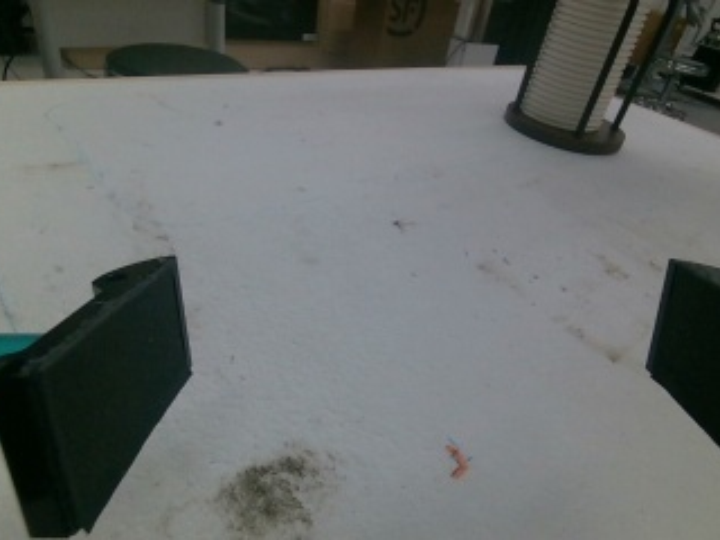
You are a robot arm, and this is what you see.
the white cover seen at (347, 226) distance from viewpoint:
24.7 centimeters
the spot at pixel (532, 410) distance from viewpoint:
16.6 centimeters
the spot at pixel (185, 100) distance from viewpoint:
35.5 centimeters
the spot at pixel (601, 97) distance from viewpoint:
39.7 centimeters
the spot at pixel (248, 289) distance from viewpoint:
19.5 centimeters
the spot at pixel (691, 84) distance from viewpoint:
375.4 centimeters
